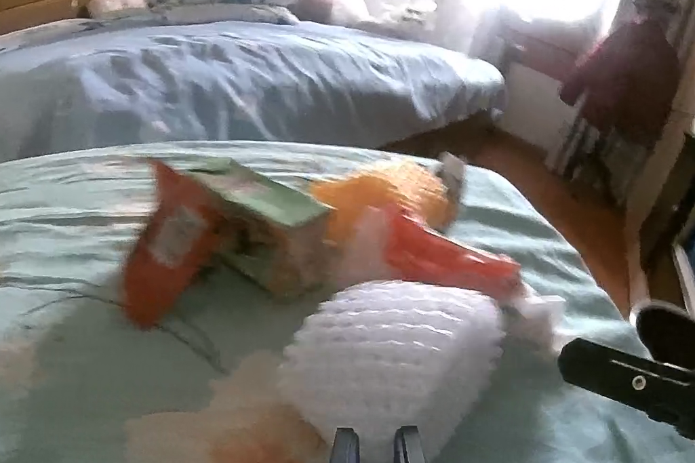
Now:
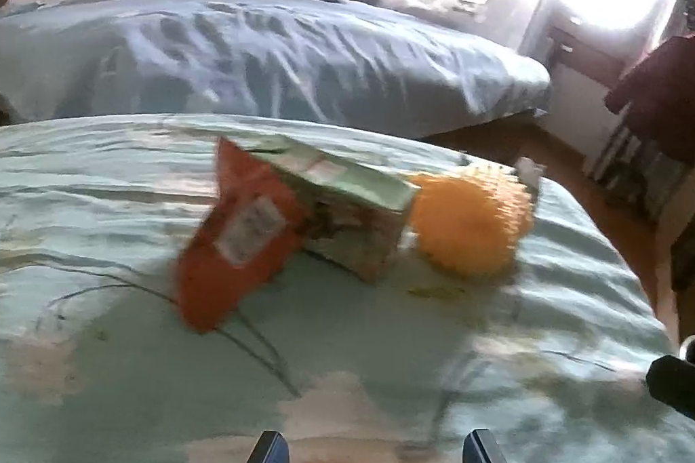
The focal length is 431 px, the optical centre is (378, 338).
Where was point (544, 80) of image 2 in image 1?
[497, 80]
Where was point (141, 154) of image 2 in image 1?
[96, 184]
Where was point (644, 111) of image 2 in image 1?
[600, 99]
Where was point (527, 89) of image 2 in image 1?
[479, 91]
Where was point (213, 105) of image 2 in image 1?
[163, 134]
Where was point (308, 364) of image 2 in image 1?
[235, 347]
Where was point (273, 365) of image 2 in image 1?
[205, 351]
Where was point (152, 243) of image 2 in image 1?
[105, 259]
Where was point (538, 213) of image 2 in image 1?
[466, 200]
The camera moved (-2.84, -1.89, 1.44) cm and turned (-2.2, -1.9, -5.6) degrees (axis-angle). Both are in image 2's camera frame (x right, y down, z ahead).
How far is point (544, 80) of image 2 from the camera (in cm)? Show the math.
In image 1: (497, 80)
Lens distortion: too large to triangulate
Depth by eye ≈ 125.2 cm
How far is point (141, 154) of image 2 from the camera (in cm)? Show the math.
In image 1: (96, 184)
Lens distortion: too large to triangulate
Depth by eye ≈ 24.5 cm
